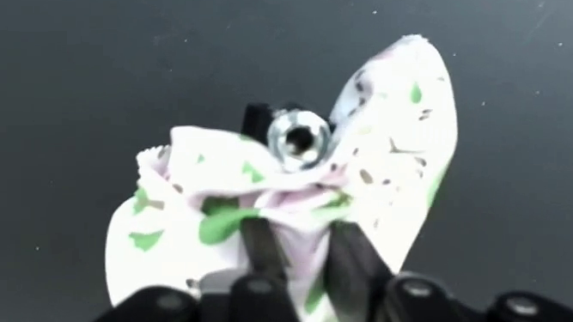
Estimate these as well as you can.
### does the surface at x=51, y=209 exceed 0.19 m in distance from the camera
yes

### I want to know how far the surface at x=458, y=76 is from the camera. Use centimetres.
I'd estimate 43.2 cm.

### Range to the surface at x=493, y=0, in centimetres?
About 42.2 cm.

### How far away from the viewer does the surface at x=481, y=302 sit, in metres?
Estimated at 0.481 m.

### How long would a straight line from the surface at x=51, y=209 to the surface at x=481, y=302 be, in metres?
0.317 m

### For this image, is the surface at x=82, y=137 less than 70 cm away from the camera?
yes

